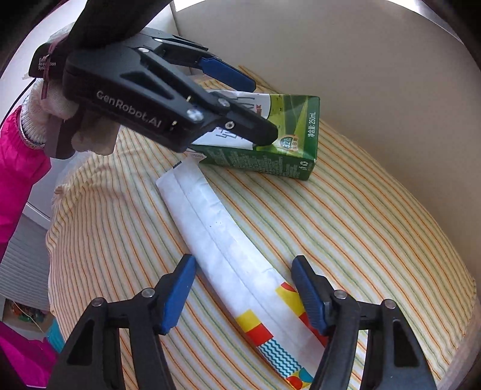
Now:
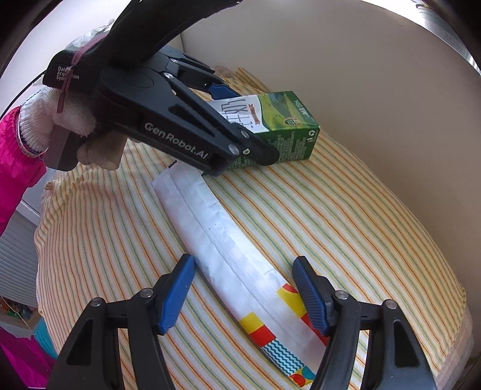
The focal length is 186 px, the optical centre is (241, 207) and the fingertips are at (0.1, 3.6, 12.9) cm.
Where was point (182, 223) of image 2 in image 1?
[183, 220]
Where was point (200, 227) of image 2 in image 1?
[201, 224]
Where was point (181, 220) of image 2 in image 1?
[183, 217]
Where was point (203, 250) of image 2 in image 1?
[203, 247]
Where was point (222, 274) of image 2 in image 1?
[220, 271]
